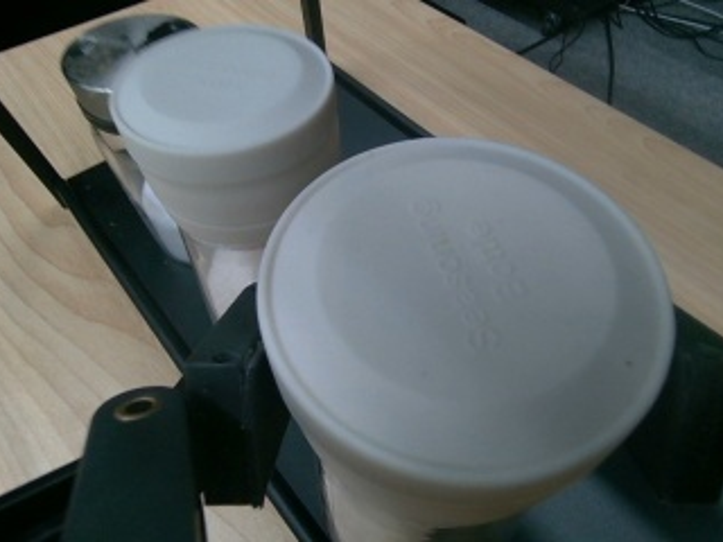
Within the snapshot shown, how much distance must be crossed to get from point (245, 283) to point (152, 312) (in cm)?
11.0

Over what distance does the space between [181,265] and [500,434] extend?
23.6cm

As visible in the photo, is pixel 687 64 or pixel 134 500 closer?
pixel 134 500

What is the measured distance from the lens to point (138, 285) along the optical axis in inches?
10.09

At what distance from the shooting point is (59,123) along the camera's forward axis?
359 mm

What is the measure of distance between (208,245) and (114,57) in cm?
9.8

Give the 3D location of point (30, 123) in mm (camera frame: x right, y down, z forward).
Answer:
(-233, -105, 360)

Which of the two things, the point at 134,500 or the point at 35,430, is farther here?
the point at 35,430

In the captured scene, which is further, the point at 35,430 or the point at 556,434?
the point at 35,430

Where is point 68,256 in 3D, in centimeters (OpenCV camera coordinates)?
(-16.6, -0.8, 28.9)

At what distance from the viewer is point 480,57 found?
15.38 inches

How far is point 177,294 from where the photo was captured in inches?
9.98

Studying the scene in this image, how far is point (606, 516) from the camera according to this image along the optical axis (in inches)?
7.26

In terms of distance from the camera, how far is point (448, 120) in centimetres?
34.5

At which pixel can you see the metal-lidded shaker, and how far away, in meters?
(118, 44), 0.193 meters

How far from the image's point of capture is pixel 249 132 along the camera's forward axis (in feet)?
0.378

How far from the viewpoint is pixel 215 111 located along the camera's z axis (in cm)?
11.9

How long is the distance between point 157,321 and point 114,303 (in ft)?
0.140
